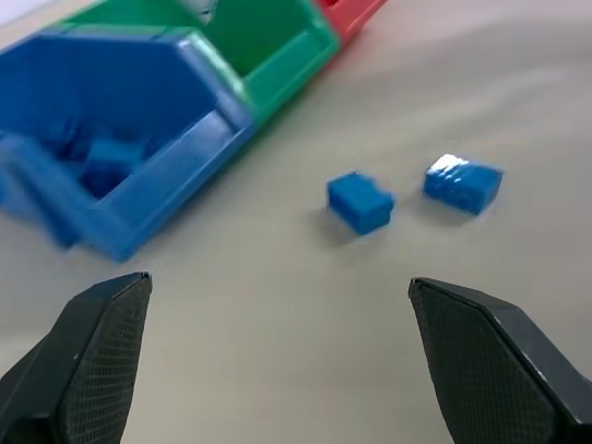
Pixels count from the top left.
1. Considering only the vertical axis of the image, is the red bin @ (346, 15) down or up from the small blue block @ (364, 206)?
up
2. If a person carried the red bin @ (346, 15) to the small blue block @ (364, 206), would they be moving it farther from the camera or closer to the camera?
closer
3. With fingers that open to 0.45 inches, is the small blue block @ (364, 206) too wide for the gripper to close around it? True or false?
true
